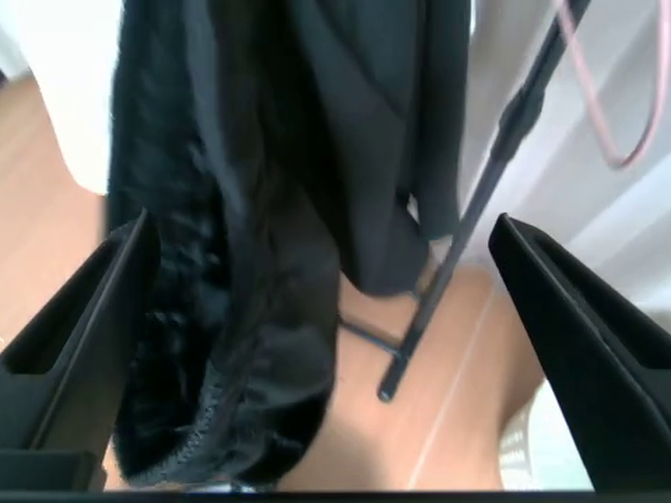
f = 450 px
Which lies at the greater depth: the spot at pixel <90, 162> or the spot at pixel <411, 354>?
The spot at pixel <411, 354>

How much distance separates the camera from the spot at pixel <492, 320>? Roughly is fine. Write numbers in words.
One hundred twenty-three centimetres

Checking: how far is the spot at pixel <599, 78> from my camera right now? Roughly is fine. Write numbers in words.
Sixty-nine centimetres

The spot at pixel <394, 446> is how far from the camera? Roughly is fine. Write numbers in words.
One hundred ten centimetres

Pick the nearer of the spot at pixel <406, 457> and the spot at pixel <78, 234>.
The spot at pixel <406, 457>

